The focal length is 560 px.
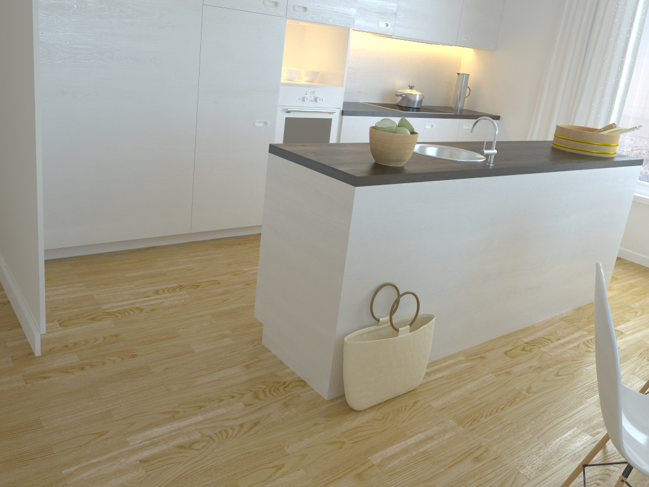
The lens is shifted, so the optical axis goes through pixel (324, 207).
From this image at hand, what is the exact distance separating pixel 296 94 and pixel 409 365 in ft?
7.42

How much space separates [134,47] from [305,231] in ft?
5.44

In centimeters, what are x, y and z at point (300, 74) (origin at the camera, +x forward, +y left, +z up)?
(462, 20, 110)

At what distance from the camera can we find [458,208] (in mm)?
2485

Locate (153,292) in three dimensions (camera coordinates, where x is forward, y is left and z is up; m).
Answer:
(3.07, 0.93, -0.46)

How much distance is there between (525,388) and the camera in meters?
2.57

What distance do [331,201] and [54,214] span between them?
6.07ft

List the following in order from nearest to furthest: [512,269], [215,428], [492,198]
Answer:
[215,428]
[492,198]
[512,269]

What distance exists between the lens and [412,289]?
96.5 inches

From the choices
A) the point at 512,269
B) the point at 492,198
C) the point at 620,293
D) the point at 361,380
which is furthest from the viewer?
the point at 620,293

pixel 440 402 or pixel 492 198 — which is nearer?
pixel 440 402

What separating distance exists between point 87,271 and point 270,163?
1.45 metres

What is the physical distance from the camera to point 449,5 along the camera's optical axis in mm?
4905

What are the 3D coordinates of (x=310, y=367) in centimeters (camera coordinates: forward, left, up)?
(238, 6, -68)

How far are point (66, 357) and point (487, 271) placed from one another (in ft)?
6.47

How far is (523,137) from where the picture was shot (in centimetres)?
531

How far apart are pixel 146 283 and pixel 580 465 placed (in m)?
2.31

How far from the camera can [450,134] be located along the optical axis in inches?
201

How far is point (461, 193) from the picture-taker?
2464mm

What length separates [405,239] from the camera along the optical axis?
2324mm

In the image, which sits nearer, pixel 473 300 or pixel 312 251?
pixel 312 251

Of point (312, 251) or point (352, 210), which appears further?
point (312, 251)

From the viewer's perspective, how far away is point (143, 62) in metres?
3.24
